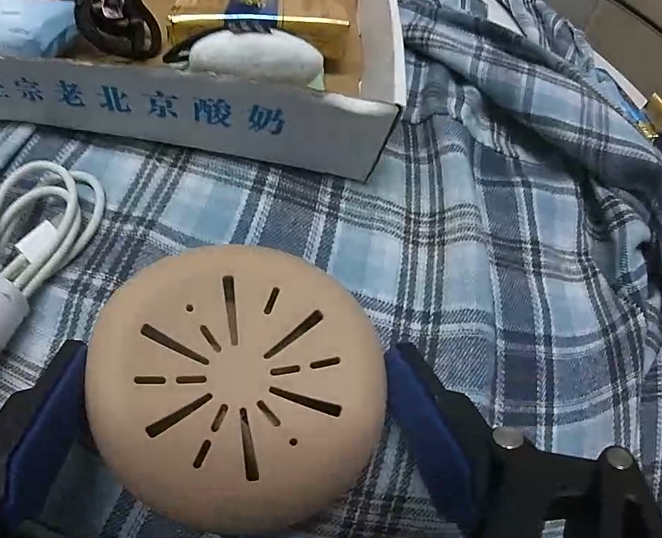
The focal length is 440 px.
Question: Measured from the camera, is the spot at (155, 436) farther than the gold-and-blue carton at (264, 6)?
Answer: no

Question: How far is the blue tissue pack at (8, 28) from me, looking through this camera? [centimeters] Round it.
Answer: Depth: 14 cm.

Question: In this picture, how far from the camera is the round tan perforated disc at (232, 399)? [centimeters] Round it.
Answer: 10 cm or so.

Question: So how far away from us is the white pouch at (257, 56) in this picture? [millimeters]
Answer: Maybe 129 mm.

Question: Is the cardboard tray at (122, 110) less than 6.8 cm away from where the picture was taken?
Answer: no

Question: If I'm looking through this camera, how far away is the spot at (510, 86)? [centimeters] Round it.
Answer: 20 cm or so.

